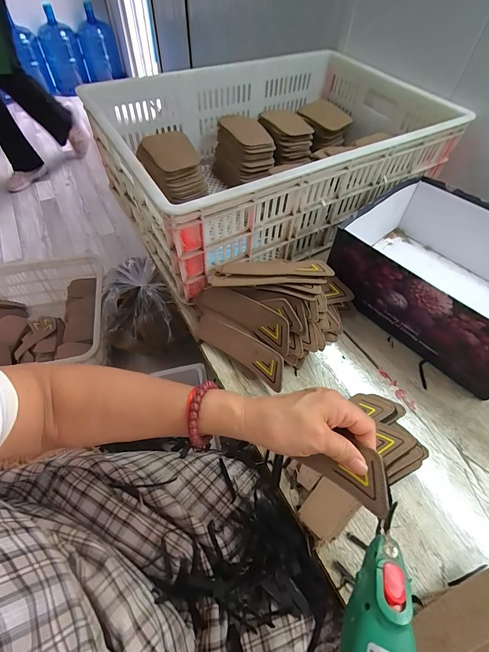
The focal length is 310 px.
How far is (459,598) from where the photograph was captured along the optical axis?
292mm

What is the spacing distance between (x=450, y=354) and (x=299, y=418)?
307 millimetres

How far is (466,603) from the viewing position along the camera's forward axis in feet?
0.943

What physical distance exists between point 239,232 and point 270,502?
0.362 meters

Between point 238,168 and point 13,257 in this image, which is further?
point 13,257

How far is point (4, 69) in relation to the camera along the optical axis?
1.506 meters

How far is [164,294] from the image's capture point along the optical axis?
933mm

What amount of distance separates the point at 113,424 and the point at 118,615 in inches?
5.74

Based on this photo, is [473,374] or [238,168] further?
[238,168]

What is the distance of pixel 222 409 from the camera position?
10.32 inches

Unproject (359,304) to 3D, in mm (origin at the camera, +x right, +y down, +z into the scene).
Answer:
(191, -36, 510)

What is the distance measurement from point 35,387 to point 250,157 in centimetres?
61.8

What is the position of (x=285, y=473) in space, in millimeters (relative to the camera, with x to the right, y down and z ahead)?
(49, 177, 369)

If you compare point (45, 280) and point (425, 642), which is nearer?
point (425, 642)

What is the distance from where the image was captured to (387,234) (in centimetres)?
65.1

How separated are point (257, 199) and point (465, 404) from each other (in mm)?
409

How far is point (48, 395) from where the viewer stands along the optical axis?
268 millimetres

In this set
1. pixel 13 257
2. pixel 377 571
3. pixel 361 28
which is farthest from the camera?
pixel 13 257

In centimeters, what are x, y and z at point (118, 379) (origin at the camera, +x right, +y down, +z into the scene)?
(-11.6, 4.9, 28.2)

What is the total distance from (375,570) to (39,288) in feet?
4.442

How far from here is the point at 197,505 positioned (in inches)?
14.37

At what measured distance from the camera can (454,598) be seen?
11.55 inches

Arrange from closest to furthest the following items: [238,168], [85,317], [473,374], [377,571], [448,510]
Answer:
[377,571], [448,510], [473,374], [238,168], [85,317]
